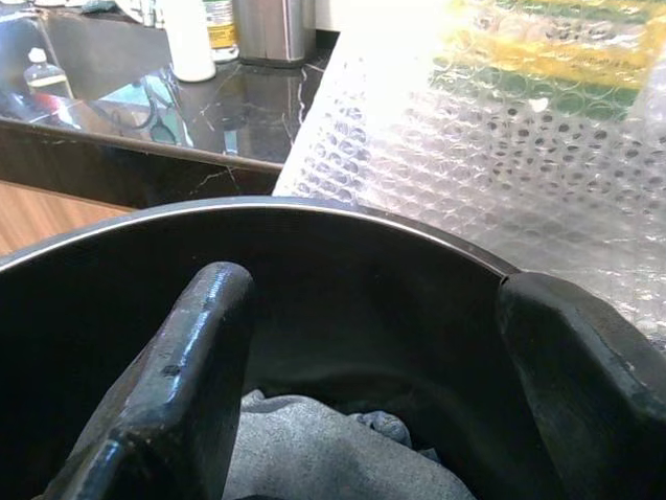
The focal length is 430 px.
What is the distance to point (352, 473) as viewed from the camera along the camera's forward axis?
0.794ft

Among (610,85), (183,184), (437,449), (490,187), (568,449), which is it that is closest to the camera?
(568,449)

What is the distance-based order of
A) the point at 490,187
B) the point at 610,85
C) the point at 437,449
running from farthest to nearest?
the point at 437,449 > the point at 490,187 > the point at 610,85

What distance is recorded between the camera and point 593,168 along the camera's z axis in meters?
0.173

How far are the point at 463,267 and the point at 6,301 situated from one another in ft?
0.667

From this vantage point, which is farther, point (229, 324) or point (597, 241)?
point (597, 241)

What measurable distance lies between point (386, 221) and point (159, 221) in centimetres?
11.1

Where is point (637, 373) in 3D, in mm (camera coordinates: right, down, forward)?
(45, 18, 62)

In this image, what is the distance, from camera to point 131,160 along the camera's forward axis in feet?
1.727

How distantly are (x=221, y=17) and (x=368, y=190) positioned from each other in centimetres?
50.6

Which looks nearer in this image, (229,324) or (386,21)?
(229,324)

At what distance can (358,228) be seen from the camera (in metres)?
0.201

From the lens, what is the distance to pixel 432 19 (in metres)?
0.170

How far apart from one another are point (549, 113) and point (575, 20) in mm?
34

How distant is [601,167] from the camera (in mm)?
172

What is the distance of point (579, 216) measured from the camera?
185mm

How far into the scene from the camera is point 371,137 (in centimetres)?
20.9

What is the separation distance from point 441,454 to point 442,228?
0.147m

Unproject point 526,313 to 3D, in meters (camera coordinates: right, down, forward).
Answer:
(0.041, 0.013, 0.089)

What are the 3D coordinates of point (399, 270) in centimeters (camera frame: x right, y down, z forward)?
(3.2, 1.0, 20.3)

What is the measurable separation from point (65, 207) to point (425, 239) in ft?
2.260

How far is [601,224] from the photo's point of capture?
0.182 metres

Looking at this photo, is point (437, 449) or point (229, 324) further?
point (437, 449)
